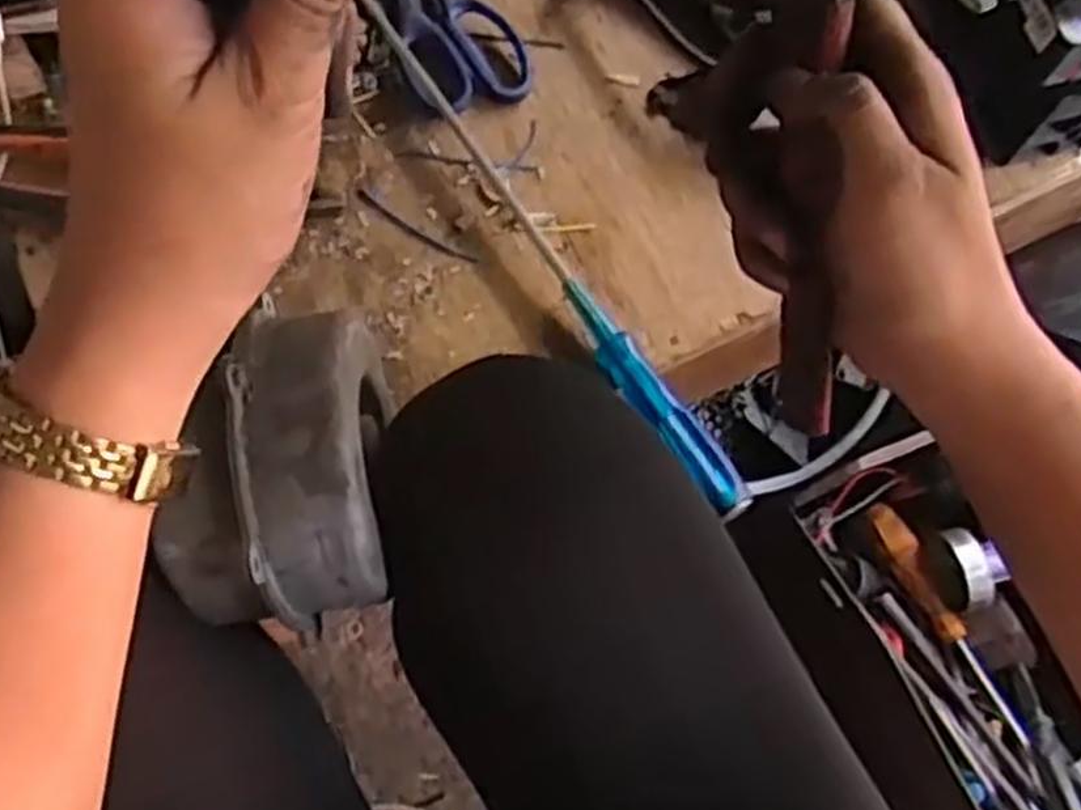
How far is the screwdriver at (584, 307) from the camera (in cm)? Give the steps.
Edges: (357, 0), (745, 508)
Actual size parallel to the image plane ≈ 34.1 cm
Size in pixels = √((745 − 357)² + (508 − 0)²) = 639 px
Focal length ≈ 1010 px
Distance = focal length × actual size / size in pixels = 1010 × 34.1 / 639 = 53.9 cm
